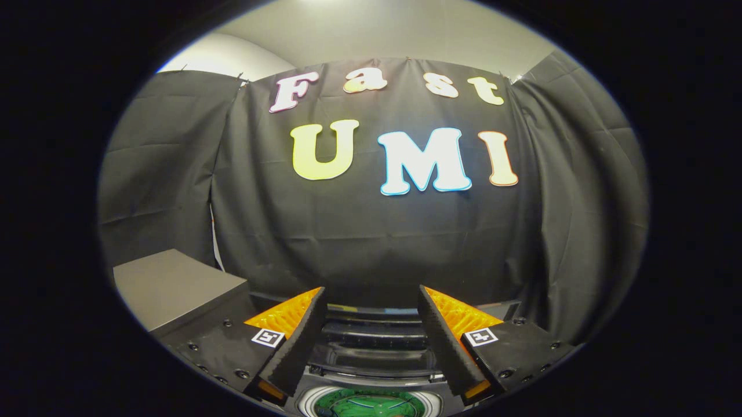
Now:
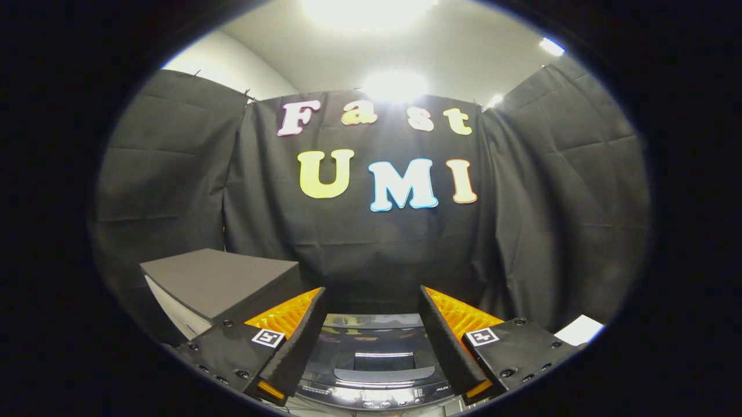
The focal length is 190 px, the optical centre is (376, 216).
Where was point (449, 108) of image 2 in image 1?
[473, 76]
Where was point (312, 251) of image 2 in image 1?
[307, 246]
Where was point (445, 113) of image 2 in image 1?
[470, 81]
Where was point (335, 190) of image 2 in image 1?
[335, 169]
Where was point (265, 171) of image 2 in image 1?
[255, 153]
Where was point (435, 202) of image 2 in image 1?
[467, 184]
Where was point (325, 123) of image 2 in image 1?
[324, 93]
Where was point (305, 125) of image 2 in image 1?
[300, 98]
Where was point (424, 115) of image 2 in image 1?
[444, 81]
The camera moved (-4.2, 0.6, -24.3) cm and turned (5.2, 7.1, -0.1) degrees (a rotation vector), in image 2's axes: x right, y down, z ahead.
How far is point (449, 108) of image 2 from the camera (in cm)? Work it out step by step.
In image 1: (473, 76)
Lens distortion: too large to triangulate
Depth ≈ 109.6 cm
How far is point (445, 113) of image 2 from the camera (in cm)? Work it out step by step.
In image 1: (470, 81)
Lens distortion: too large to triangulate
Depth ≈ 108.0 cm
